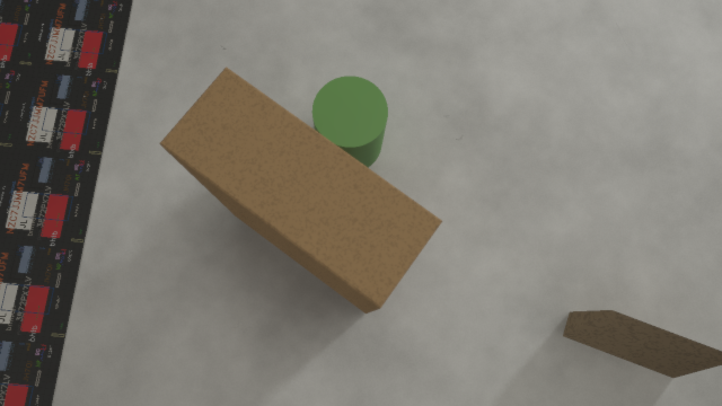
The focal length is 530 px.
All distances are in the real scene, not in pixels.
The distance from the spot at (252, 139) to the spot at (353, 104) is 12.8 centimetres.
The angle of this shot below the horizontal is 77°.
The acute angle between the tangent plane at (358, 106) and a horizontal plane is 0°.
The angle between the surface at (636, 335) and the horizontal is 74°.
